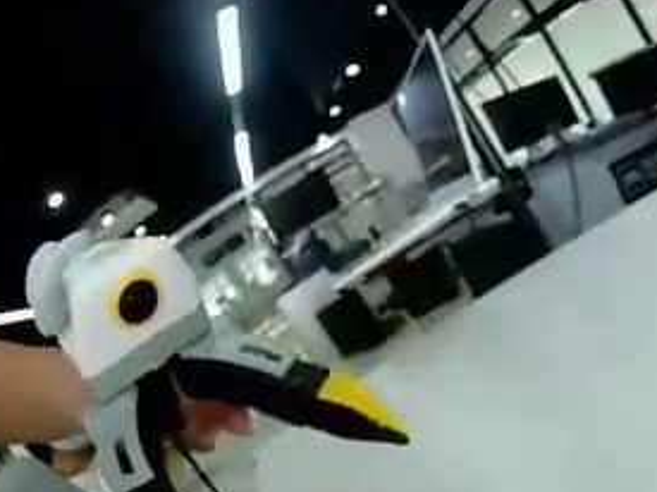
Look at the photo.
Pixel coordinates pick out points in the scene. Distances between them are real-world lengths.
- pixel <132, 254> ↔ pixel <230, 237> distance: 14.8ft
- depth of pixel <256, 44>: 10.9ft
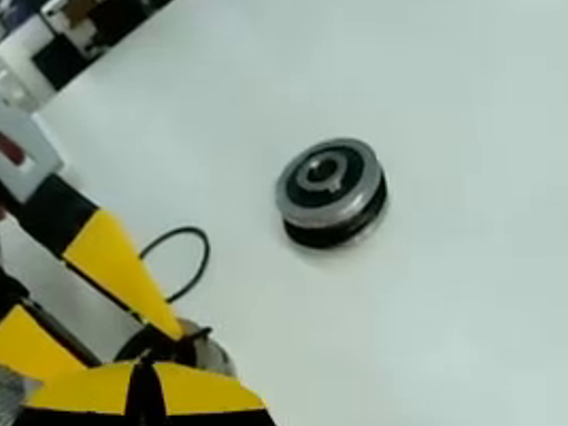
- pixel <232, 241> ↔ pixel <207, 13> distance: 1.2ft
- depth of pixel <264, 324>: 0.5ft
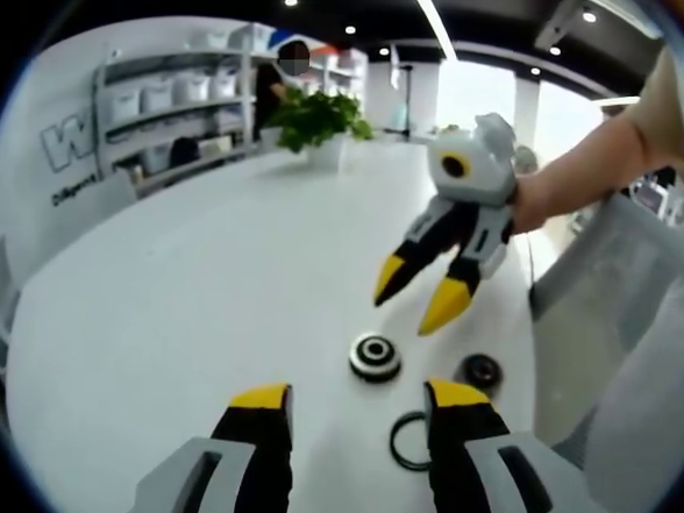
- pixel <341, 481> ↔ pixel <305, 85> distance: 12.0ft
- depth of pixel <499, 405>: 0.5ft
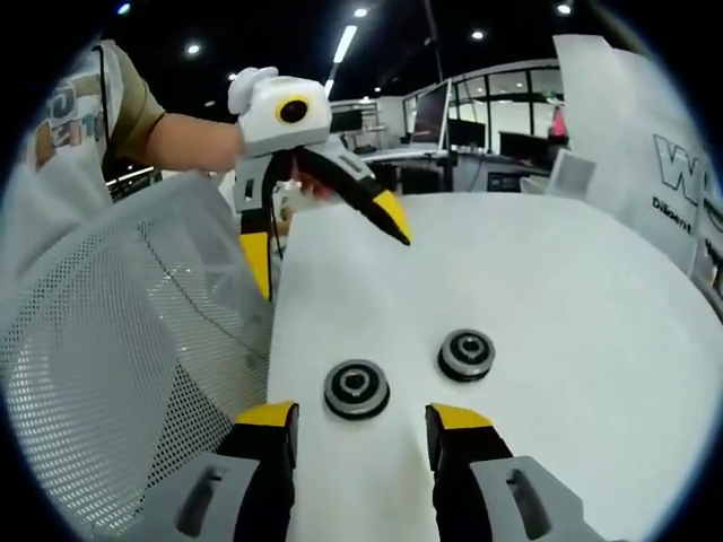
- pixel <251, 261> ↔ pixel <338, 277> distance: 0.4ft
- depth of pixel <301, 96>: 0.4ft
